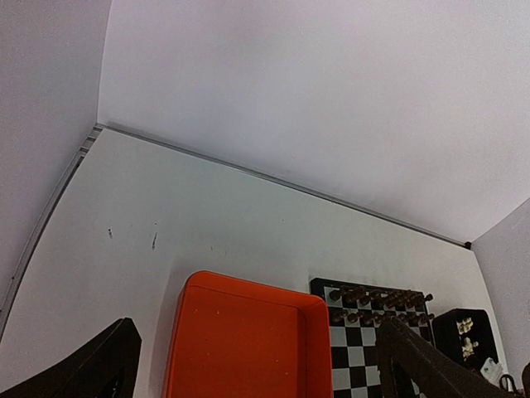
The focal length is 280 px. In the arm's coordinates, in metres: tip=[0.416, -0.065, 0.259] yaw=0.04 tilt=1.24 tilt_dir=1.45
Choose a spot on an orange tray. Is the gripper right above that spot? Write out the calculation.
Orange tray: pixel (247, 339)
Where the gripper would land: (168, 379)
Gap right in the image ≈ 0.099 m
Gap up in the image ≈ 0.067 m
Image right, in the arm's axes = (cos(yaw), sin(yaw)) = (cos(0.04), sin(0.04)) = (0.999, 0.040)
Image up, in the arm's axes = (-sin(yaw), cos(yaw)) = (-0.040, 0.999)
Move = gap right * image right + gap up * image up = 0.099 * (0.999, 0.040) + 0.067 * (-0.040, 0.999) = (0.096, 0.071) m
Target = tip + move = (0.416, -0.065) + (0.096, 0.071) = (0.512, 0.006) m
Length of the move = sqrt(0.096^2 + 0.071^2) = 0.119 m
Lined up (within 0.02 m)? 0.119 >= 0.02, so no
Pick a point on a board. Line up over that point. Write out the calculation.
Board: pixel (354, 354)
Where the gripper would land: (168, 379)
Gap right in the image ≈ 0.262 m
Gap up in the image ≈ 0.049 m
Image right, in the arm's axes = (cos(yaw), sin(yaw)) = (cos(0.04), sin(0.04)) = (0.999, 0.040)
Image up, in the arm's axes = (-sin(yaw), cos(yaw)) = (-0.040, 0.999)
Move = gap right * image right + gap up * image up = 0.262 * (0.999, 0.040) + 0.049 * (-0.040, 0.999) = (0.260, 0.059) m
Target = tip + move = (0.416, -0.065) + (0.260, 0.059) = (0.676, -0.006) m
Length of the move = sqrt(0.260^2 + 0.059^2) = 0.267 m
Lined up before the move (within 0.02 m)? 0.267 >= 0.02, so no
